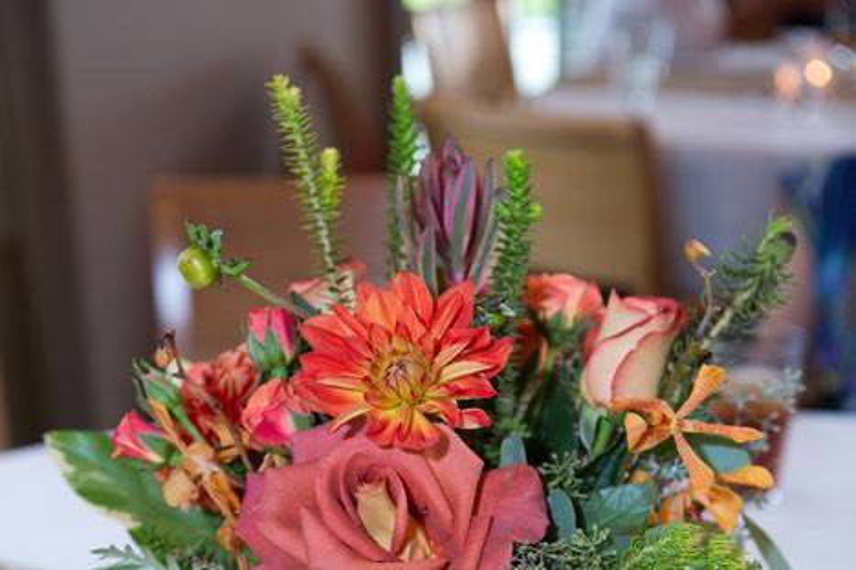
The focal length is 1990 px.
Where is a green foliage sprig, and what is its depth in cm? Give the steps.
Location: (512, 270)
Endpoints: (501, 435), (519, 153)
Apparent span = √((519 - 501)² + (435 - 153)²) = 283 px
Real span ≈ 13.1 cm
Depth = focal length · real span / apparent span = 1990 · 13.1 / 283 = 92.1 cm
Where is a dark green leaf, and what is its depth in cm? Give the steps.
Location: (127, 490)
Endpoints: (46, 435), (220, 550)
Apparent span = √((220 - 46)² + (550 - 435)²) = 209 px
Real span ≈ 10.9 cm
Depth = focal length · real span / apparent span = 1990 · 10.9 / 209 = 103.8 cm
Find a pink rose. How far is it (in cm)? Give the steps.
Location: (631, 349)
Endpoints: (594, 404), (662, 299)
Apparent span = √((662 - 594)² + (404 - 299)²) = 125 px
Real span ≈ 5.8 cm
Depth = focal length · real span / apparent span = 1990 · 5.8 / 125 = 92.3 cm
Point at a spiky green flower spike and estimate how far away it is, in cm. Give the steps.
Location: (312, 182)
Endpoints: (281, 76), (347, 305)
Apparent span = √((347 - 281)² + (305 - 76)²) = 238 px
Real span ≈ 11.3 cm
Depth = focal length · real span / apparent span = 1990 · 11.3 / 238 = 94.5 cm
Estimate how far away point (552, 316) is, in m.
0.999
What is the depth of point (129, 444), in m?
0.981
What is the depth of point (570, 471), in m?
0.906
